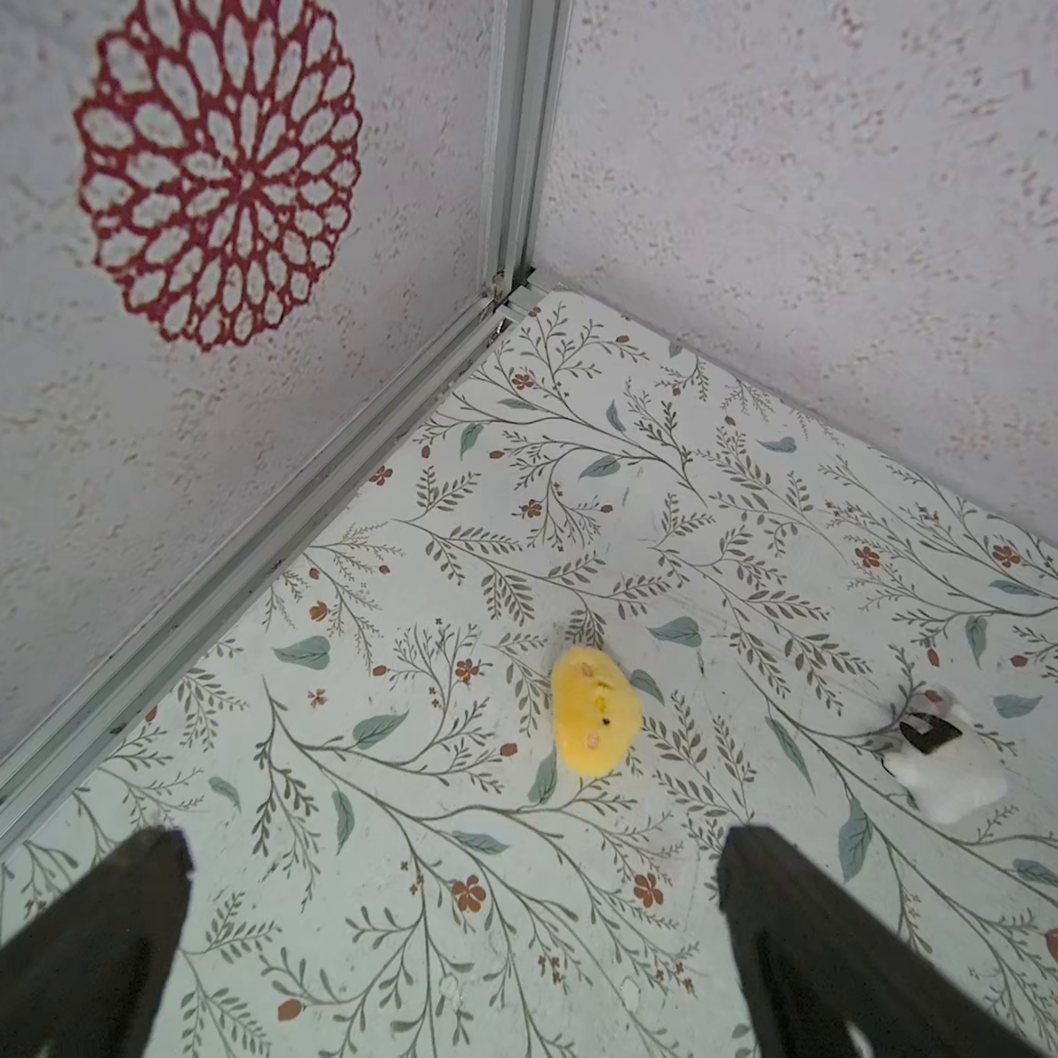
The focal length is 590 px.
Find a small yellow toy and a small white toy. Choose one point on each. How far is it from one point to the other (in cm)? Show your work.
Small yellow toy: at (594, 699), depth ≈ 31.2 cm
Small white toy: at (947, 769), depth ≈ 30.3 cm
Gap across the image ≈ 18.3 cm
Depth gap = 31.2 - 30.3 = 0.9 cm
Distance = sqrt(gap across the image^2 + depth gap^2) = sqrt(18.3^2 + 0.9^2) = 18.3 cm
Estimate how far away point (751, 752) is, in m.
0.33
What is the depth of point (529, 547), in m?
0.39
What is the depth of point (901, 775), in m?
0.31
